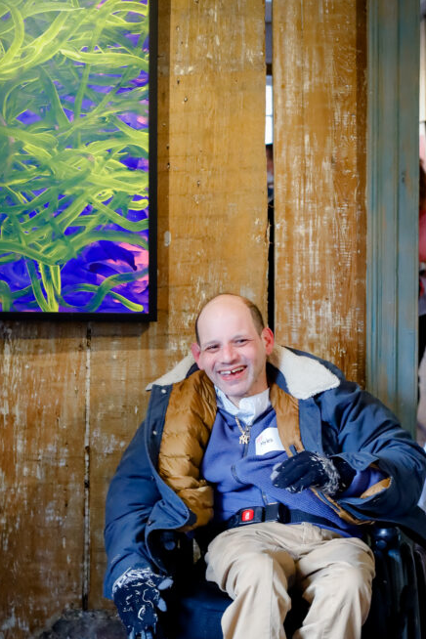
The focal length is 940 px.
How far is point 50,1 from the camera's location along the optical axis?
2277mm

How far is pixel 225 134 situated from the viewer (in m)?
2.33

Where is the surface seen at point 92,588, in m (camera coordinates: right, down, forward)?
(-0.31, 0.68, 2.34)

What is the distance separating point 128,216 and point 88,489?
69 centimetres

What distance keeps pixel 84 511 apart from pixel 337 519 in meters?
0.70

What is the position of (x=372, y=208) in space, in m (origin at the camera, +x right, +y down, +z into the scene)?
(0.39, -0.27, 2.33)

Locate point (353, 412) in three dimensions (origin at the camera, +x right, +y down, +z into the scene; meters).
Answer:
(0.31, 0.20, 2.04)

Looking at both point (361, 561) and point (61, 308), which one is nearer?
point (361, 561)

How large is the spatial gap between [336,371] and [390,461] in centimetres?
30

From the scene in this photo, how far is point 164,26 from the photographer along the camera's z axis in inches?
91.5

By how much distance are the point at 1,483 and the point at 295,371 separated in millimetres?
812

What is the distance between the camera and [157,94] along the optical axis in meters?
2.32

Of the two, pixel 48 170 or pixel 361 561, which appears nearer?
pixel 361 561

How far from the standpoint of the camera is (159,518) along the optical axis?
6.21 ft

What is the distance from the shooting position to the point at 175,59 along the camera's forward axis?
7.62 feet

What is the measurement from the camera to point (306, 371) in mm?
2085

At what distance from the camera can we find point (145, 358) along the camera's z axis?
2.34 meters

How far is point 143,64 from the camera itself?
2278 mm

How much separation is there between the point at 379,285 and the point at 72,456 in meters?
0.88

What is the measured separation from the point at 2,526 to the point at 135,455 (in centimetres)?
51

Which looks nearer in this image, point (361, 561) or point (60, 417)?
point (361, 561)
